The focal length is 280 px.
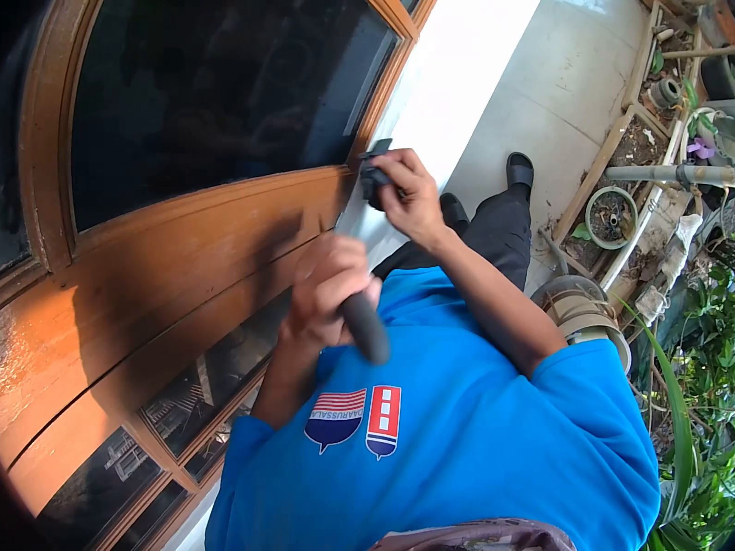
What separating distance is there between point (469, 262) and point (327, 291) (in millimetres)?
222

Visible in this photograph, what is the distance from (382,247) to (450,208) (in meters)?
0.441

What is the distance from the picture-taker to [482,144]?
93.5 centimetres

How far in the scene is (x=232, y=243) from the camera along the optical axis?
240mm

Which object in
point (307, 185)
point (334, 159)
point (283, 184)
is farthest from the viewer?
point (334, 159)

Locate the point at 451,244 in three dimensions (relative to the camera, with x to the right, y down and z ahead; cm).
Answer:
(10.8, -4.0, 35.2)

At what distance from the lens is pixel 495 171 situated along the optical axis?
0.974 meters

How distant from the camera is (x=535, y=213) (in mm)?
1003

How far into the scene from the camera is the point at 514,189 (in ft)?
3.100

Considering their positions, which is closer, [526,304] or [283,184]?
[283,184]

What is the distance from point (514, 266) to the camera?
473 mm

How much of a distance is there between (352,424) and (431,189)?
274 mm

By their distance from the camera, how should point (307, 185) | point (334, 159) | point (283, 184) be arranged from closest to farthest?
1. point (283, 184)
2. point (307, 185)
3. point (334, 159)

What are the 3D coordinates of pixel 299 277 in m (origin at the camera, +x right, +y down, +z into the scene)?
(-0.057, 0.002, 0.233)

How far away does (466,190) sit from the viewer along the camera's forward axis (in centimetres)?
103.5

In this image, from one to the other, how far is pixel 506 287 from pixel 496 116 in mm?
928

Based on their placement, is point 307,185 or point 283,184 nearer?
point 283,184

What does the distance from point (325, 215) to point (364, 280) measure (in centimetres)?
22.9

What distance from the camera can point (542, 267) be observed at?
3.583ft

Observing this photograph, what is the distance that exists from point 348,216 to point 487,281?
0.255 meters

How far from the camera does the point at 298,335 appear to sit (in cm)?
28.4

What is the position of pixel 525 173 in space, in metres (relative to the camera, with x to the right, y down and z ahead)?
(0.606, -0.395, 0.921)
